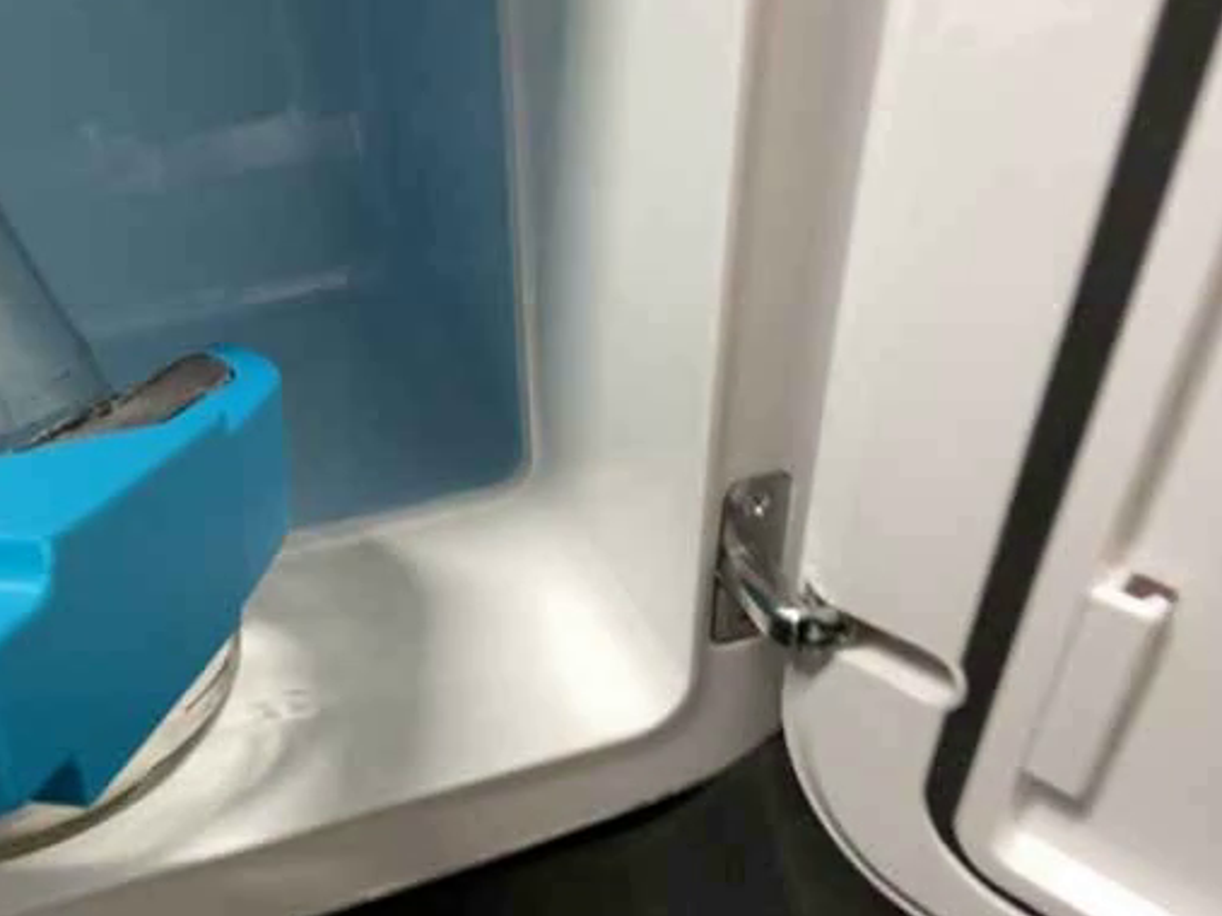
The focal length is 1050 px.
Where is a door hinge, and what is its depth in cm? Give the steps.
Location: (755, 601)
Edge pixels: (782, 473), (782, 644)
Size in the image = 644 − 473 = 171 px
True size ≈ 2.7 cm
Depth = focal length × true size ÷ size in the image = 1050 × 2.7 ÷ 171 = 16.6 cm
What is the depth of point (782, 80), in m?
0.130
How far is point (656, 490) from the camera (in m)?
0.185
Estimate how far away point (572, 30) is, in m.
0.173
